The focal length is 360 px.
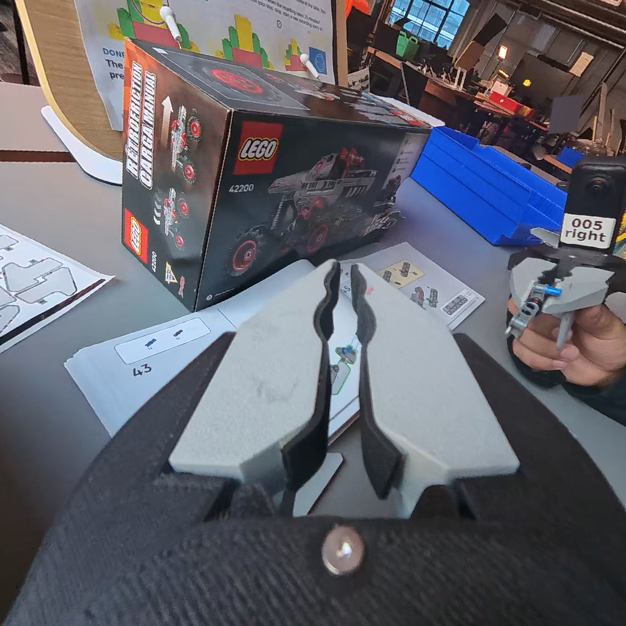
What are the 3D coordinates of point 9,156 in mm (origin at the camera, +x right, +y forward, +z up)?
(-255, 330, 135)

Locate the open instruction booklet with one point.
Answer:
[178, 352]

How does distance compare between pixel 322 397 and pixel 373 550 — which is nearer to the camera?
pixel 373 550

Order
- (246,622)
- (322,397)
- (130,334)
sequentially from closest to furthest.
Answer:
(246,622), (322,397), (130,334)

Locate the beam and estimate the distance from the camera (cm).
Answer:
(528, 304), 19.8 cm

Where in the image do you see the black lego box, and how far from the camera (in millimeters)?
(290, 186), 243 millimeters

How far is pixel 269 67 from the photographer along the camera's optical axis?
13.77 inches

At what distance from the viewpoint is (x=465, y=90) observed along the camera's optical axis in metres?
3.214

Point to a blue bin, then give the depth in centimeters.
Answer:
[484,176], 56.3 centimeters

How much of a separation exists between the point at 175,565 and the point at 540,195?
2.694 feet

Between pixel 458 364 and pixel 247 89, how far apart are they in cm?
20.7

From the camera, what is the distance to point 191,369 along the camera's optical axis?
0.289 ft

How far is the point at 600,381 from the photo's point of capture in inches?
12.44

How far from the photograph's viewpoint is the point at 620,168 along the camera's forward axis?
262mm

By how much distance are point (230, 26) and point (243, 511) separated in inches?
14.94

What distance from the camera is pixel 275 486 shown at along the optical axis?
0.072m

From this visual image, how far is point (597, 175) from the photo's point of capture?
27.5cm

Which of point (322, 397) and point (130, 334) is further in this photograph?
point (130, 334)

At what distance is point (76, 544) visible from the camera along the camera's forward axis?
2.33 inches

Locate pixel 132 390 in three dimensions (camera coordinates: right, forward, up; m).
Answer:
(-0.096, 0.209, -0.041)

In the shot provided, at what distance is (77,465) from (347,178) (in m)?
0.252
